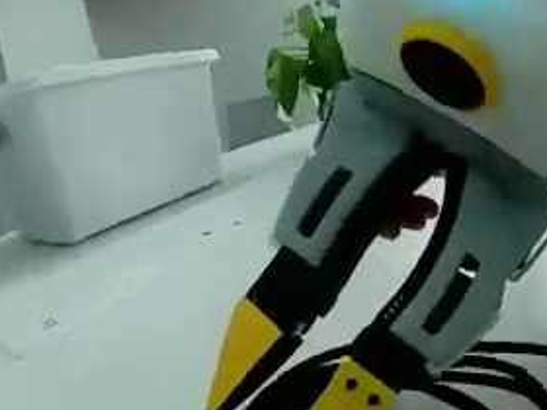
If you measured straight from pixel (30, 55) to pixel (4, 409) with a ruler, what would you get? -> About 267.6 centimetres.
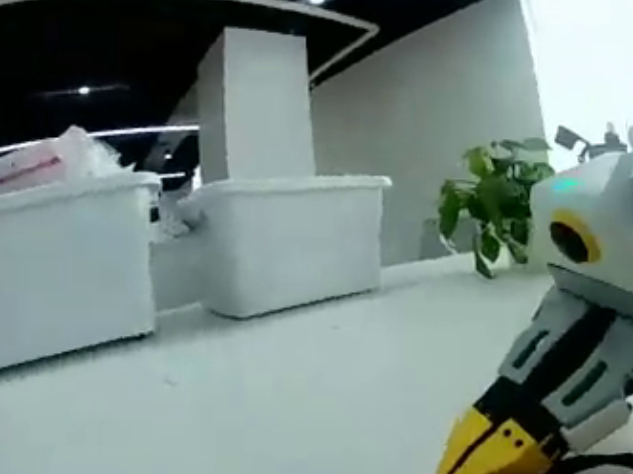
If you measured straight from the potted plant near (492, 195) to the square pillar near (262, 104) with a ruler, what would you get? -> About 242.7 centimetres.
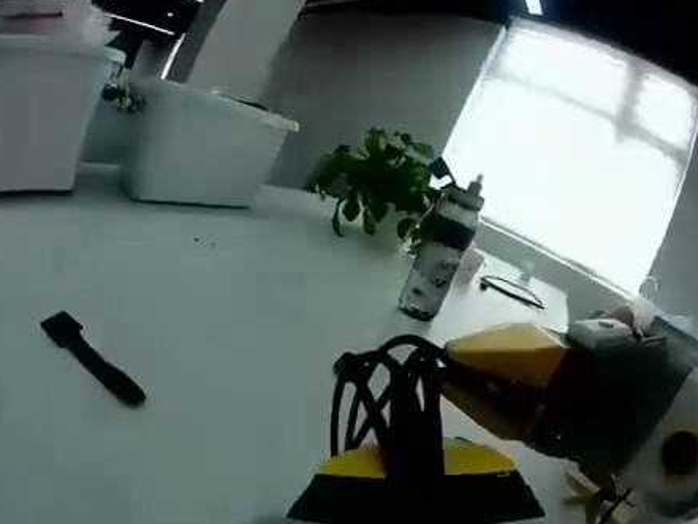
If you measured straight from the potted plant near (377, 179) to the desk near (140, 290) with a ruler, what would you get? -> About 65.6 centimetres.
